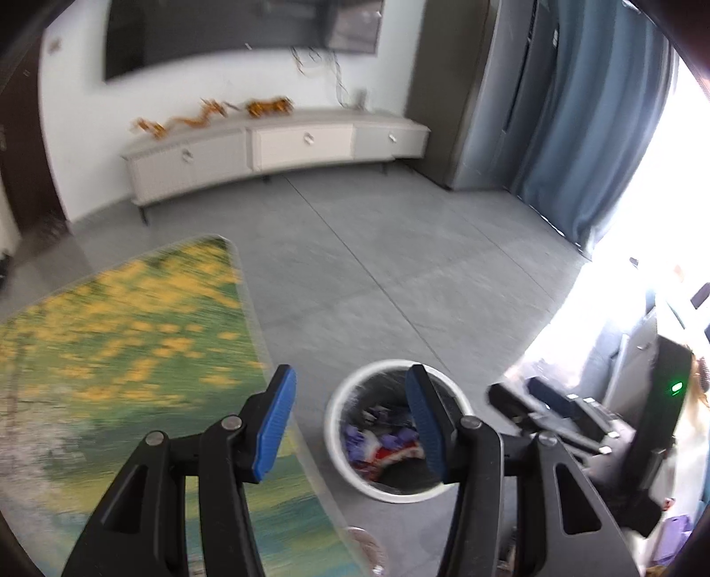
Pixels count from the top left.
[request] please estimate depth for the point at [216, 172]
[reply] about 113.4 cm
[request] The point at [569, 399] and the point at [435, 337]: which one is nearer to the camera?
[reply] the point at [569, 399]
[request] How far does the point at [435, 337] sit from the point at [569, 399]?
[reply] about 70.0 cm
